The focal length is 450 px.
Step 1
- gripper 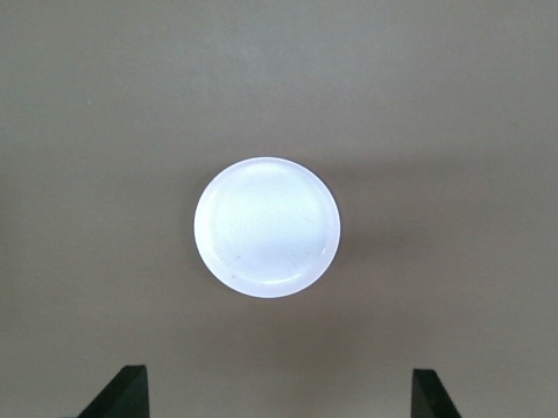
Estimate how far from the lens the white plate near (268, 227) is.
Its depth is about 587 mm.
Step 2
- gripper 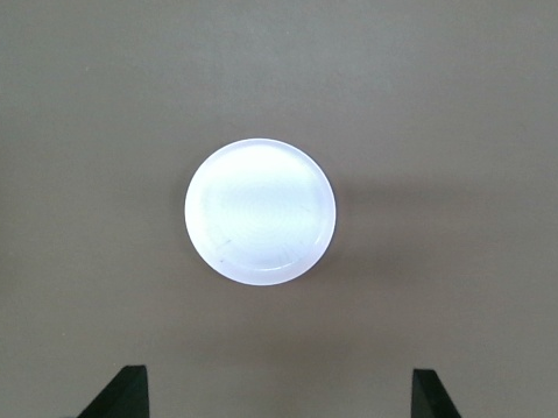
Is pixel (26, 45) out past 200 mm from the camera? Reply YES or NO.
YES
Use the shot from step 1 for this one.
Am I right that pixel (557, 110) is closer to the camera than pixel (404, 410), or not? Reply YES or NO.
YES
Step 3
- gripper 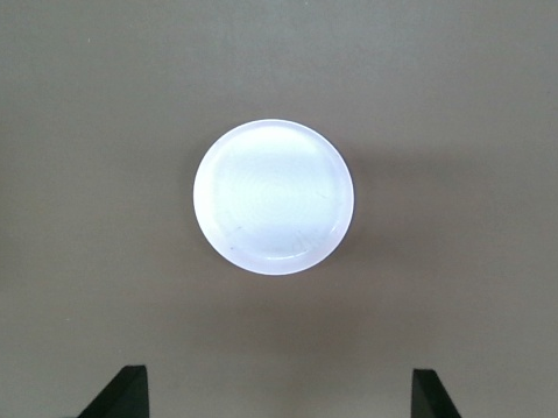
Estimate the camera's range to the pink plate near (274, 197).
The depth is 535 mm.
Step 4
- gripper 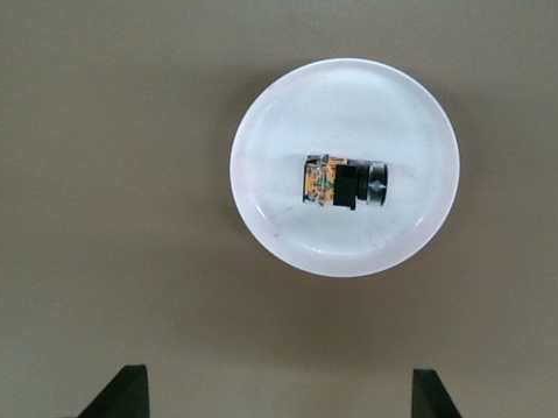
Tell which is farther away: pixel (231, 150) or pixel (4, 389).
It's pixel (4, 389).
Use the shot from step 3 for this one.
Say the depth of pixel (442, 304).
It's roughly 557 mm from the lens.
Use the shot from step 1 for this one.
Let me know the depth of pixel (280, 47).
About 543 mm.
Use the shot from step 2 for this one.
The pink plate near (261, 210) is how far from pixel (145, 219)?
The distance is about 150 mm.
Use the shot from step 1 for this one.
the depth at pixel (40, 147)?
Approximately 586 mm.
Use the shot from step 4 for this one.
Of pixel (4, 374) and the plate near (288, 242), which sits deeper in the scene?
Pixel (4, 374) is further away.
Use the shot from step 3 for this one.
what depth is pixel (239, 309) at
Somewhere near 582 mm.
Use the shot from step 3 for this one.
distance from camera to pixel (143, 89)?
Maybe 521 mm.
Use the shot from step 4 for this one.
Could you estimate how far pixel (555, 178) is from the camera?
360 mm or so.
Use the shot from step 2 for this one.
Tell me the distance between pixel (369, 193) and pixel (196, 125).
Roughly 230 mm.
